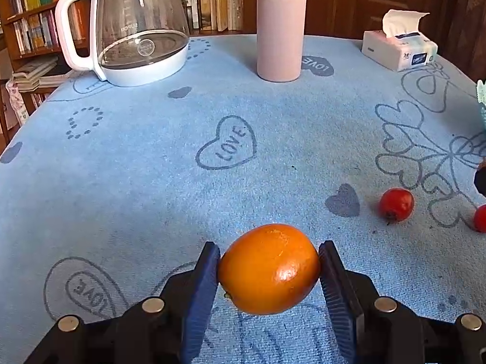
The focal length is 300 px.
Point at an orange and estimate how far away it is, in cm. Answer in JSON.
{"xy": [270, 269], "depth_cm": 10.2}
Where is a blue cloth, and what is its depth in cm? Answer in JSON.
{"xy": [108, 193], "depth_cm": 23.6}
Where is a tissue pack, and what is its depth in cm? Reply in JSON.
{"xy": [414, 49], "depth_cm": 43.8}
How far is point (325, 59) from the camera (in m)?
0.47
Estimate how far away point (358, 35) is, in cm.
117.8
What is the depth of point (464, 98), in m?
0.40
